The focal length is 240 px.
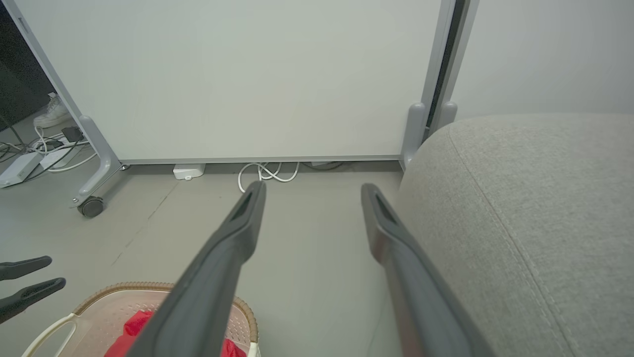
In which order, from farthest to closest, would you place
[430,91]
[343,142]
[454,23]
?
[343,142]
[430,91]
[454,23]

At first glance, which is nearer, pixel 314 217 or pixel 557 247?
pixel 557 247

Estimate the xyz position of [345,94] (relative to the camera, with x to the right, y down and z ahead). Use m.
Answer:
(0.077, -0.209, 0.615)

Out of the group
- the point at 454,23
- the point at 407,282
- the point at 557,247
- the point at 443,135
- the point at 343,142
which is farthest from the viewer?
the point at 343,142

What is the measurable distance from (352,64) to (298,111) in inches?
7.03

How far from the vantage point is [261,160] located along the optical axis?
0.766 meters

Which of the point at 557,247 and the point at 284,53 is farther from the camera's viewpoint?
the point at 284,53

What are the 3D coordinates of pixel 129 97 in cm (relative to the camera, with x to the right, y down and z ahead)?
(-51.1, -21.8, 65.0)

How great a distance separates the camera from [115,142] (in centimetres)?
75.1

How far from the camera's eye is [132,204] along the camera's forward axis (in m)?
0.743

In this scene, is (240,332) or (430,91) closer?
(240,332)

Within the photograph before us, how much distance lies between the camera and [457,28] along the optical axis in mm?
509

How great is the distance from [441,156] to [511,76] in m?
0.443

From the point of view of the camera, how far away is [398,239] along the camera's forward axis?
75 mm

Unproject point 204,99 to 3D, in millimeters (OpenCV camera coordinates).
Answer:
(-297, -206, 644)

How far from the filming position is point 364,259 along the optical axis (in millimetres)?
560

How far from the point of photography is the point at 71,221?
698 millimetres

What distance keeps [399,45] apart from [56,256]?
3.317 ft

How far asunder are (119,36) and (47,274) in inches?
24.08

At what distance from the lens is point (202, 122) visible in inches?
27.05

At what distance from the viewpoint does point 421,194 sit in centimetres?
32.5

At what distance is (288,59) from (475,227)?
51.8 centimetres

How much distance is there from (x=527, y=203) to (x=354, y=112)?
19.12 inches
